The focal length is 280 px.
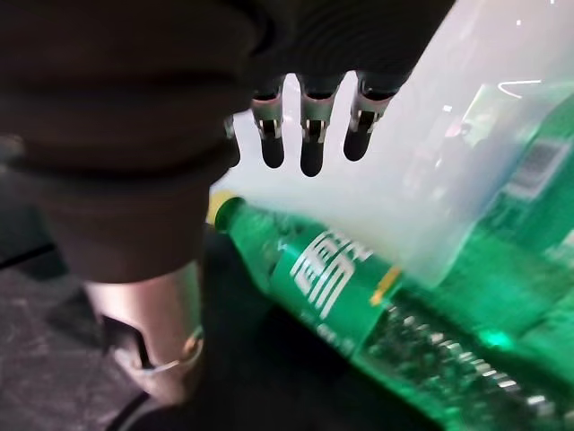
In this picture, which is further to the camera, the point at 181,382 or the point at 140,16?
the point at 181,382

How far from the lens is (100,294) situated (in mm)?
70

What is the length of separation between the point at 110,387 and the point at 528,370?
187 millimetres

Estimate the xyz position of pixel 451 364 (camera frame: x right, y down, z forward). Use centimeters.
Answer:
(8.0, 6.1, 12.8)

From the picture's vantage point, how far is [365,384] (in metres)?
0.163

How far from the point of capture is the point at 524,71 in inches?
7.14

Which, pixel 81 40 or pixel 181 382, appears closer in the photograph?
pixel 81 40

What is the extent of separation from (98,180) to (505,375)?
16.3cm

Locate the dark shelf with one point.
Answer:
[55, 358]

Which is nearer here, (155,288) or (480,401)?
(155,288)

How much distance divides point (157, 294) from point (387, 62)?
0.080m

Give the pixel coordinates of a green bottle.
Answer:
[332, 287]

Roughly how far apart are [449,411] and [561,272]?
8.5cm

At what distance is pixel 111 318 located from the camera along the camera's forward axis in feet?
0.241

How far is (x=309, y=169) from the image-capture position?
15.8 centimetres

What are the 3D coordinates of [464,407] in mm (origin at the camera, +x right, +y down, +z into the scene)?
(83, 78, 123)

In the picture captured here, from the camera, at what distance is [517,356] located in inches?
4.90

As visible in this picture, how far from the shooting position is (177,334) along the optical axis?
81mm

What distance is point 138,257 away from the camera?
0.064 meters
